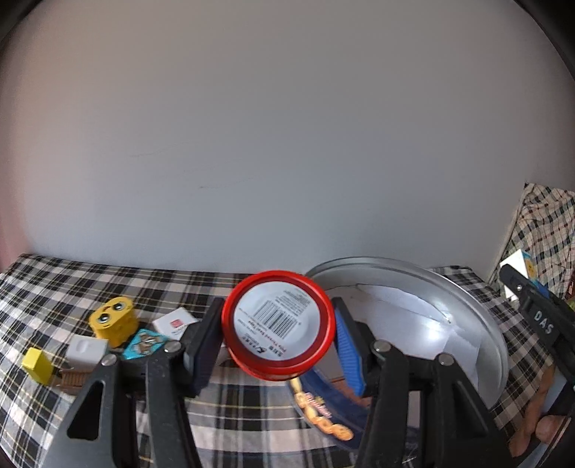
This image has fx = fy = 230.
[INFO] the surface at (449,143) camera distance: 12.9 in
[INFO] round red tin position in the image: (279,324)
[INFO] est. distance the surface at (82,202) to the surface at (275,71): 15.5 in
[INFO] open blue cookie tin visible: YES
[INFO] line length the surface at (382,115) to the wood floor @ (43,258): Not in view
